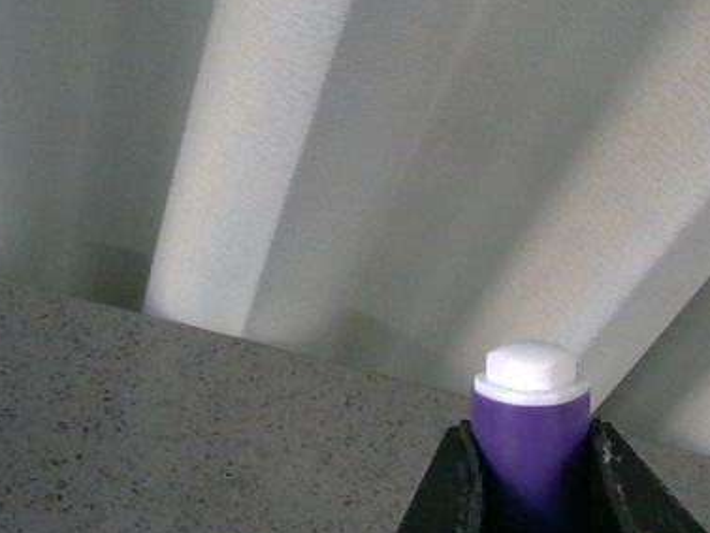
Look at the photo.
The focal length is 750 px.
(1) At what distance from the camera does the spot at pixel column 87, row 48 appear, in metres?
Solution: 0.311
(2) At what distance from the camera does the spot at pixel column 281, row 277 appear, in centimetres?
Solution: 33.3
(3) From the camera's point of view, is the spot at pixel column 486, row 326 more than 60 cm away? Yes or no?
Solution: No.
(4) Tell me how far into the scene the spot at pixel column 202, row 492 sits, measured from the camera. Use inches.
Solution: 11.5
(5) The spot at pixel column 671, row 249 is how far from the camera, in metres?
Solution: 0.303
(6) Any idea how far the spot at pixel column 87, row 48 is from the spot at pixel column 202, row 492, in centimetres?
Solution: 17.8
